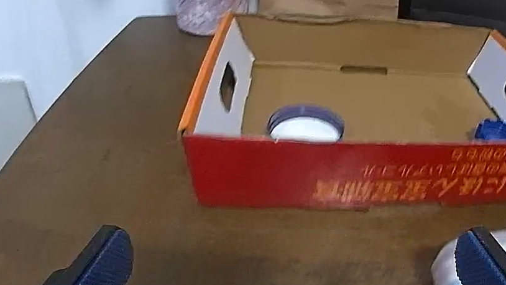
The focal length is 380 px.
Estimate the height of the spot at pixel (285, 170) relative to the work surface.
roughly 1.7 in
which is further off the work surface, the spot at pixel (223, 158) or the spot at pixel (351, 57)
the spot at pixel (223, 158)
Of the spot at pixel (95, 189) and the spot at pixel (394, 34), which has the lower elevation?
the spot at pixel (95, 189)
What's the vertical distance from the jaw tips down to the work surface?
roughly 4.4 in
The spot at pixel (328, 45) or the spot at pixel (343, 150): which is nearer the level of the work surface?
the spot at pixel (328, 45)
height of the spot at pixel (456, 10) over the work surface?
roughly 2.6 in
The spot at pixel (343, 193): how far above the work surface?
roughly 0.8 in
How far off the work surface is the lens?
roughly 8.5 in
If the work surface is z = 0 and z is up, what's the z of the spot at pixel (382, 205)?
roughly 0.0 in
